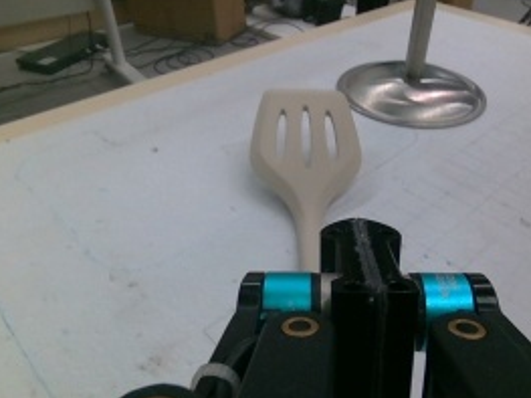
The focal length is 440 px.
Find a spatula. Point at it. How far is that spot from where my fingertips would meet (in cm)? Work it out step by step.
Where the fingertips would meet: pixel (350, 265), depth ~ 11.4 cm
Spatula: pixel (320, 168), depth ~ 30.3 cm
Forward = object depth - fingertip depth = 30.3 - 11.4 = 18.9 cm
Right of the fingertips ~ -0.5 cm
Down from the fingertips ~ -5.4 cm
Distance = sqrt(forward**2 + right**2 + down**2) = sqrt(18.9**2 + (-0.5)**2 + (-5.4)**2) = 19.7 cm
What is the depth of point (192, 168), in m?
0.333
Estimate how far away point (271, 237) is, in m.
0.280
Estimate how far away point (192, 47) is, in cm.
219.2
